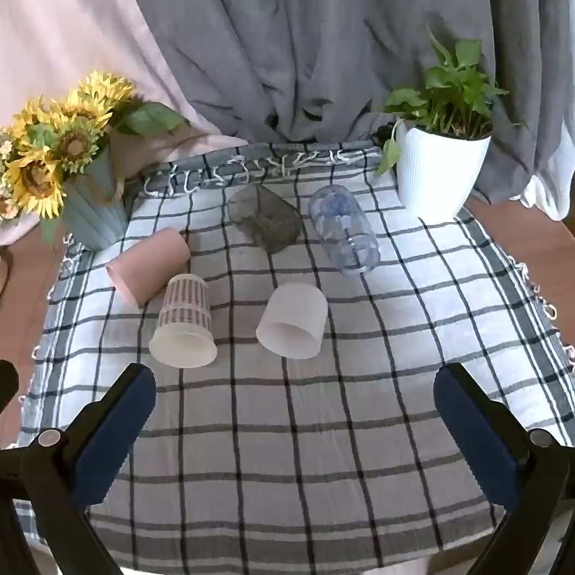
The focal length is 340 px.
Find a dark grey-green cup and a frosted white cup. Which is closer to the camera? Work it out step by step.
Dark grey-green cup: pixel (266, 217), depth ≈ 46.7 cm
Frosted white cup: pixel (293, 322), depth ≈ 32.6 cm
Compare the depths: 32.6 < 46.7
Closer: frosted white cup
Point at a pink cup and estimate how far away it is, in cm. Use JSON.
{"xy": [148, 265], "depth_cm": 41.6}
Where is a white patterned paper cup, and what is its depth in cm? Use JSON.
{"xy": [184, 322], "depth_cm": 33.6}
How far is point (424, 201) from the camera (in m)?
0.477
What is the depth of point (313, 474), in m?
0.284
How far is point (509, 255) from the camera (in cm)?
43.1
